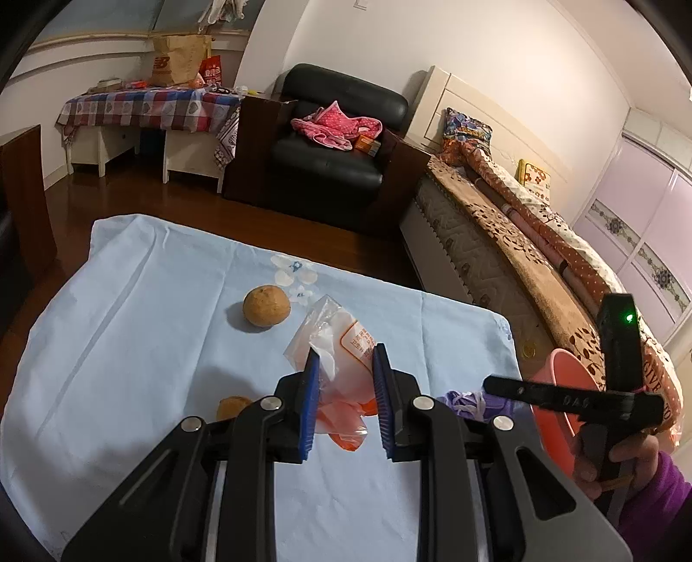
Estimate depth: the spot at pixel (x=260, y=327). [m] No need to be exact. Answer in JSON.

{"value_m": 0.21}

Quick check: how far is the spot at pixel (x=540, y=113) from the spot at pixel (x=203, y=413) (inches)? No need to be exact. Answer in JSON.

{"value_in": 102}

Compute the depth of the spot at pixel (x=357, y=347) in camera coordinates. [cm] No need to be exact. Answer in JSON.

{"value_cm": 13}

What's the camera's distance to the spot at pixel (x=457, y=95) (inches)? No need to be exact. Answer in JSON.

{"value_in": 53}

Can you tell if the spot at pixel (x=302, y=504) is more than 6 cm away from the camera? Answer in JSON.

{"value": true}

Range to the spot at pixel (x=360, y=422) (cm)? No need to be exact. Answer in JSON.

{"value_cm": 11}

